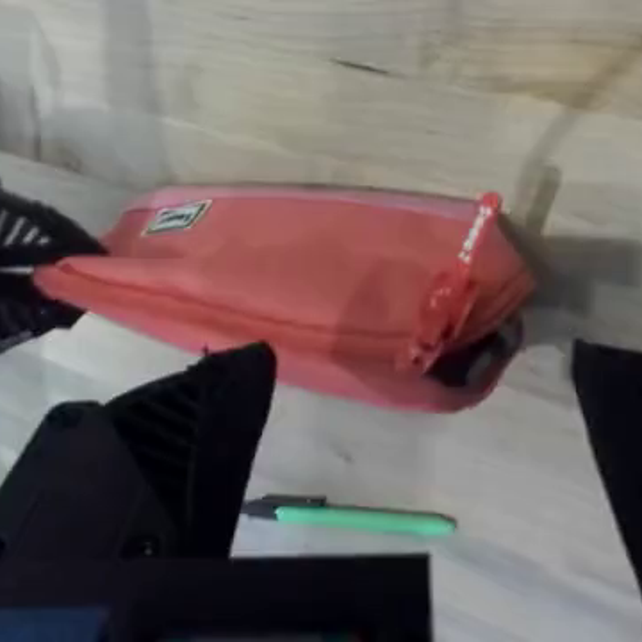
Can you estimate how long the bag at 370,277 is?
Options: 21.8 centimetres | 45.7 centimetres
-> 21.8 centimetres
